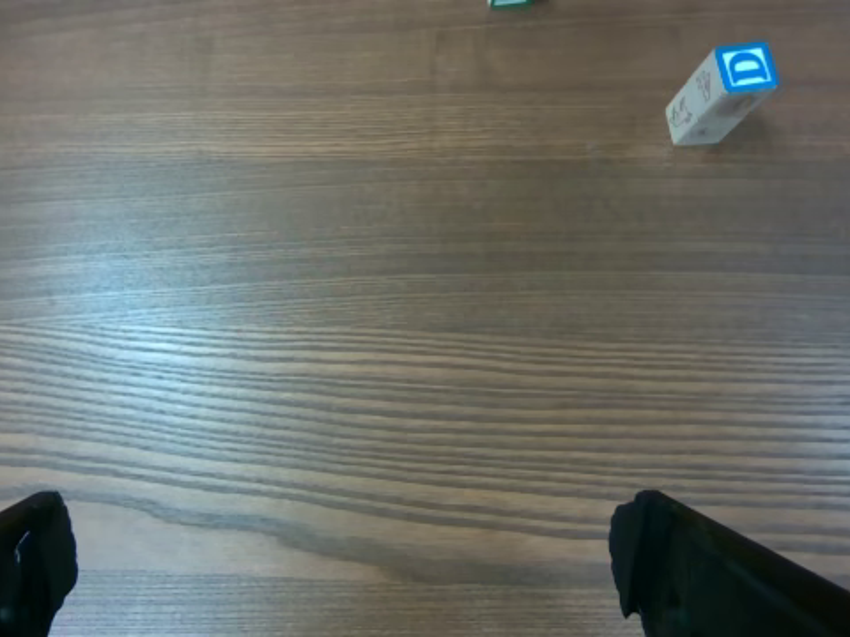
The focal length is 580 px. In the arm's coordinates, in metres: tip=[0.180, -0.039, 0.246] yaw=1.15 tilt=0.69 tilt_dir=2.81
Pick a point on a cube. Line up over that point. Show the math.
Cube: at (734, 80)
Spot straight below the gripper: (381, 475)
Gap right in the picture ≈ 0.200 m
Gap up in the picture ≈ 0.217 m
Picture right, in the arm's axes = (cos(yaw), sin(yaw)) = (cos(1.15), sin(1.15)) = (0.408, 0.913)
Picture up, in the arm's axes = (-sin(yaw), cos(yaw)) = (-0.913, 0.408)
Move = gap right × picture right + gap up × picture up = 0.200 × (0.408, 0.913) + 0.217 × (-0.913, 0.408) = (-0.117, 0.271) m
New position = tip + move = (0.180, -0.039) + (-0.117, 0.271) = (0.063, 0.232) m
Distance to move = √((-0.117)² + 0.271²) = 0.295 m
Lined up before moving (within 0.02 m)? 0.295 ≥ 0.02, so no
